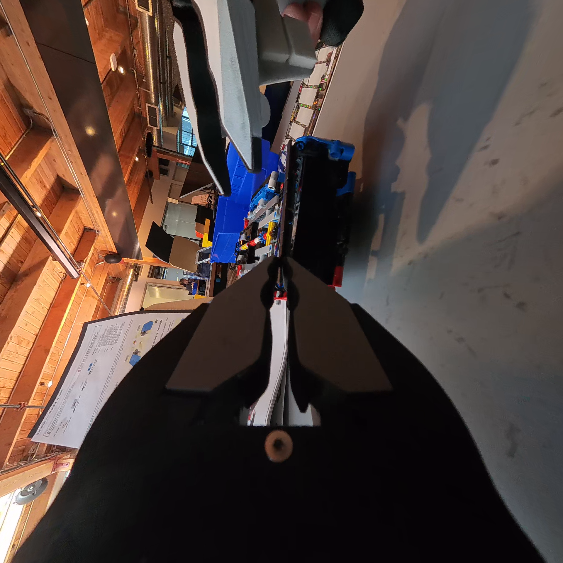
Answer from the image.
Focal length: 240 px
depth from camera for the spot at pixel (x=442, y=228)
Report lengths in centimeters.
13.1 cm from the camera.

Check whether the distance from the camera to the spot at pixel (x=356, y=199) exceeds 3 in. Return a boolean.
true

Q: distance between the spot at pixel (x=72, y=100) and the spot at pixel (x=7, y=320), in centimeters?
I'd say 330.2 cm.

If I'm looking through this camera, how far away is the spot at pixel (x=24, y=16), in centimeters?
Roughly 262.7 cm from the viewpoint.

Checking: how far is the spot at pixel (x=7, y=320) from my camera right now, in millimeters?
Maybe 3437 mm.

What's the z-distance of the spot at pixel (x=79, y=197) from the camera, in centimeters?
469.3 cm, roughly.

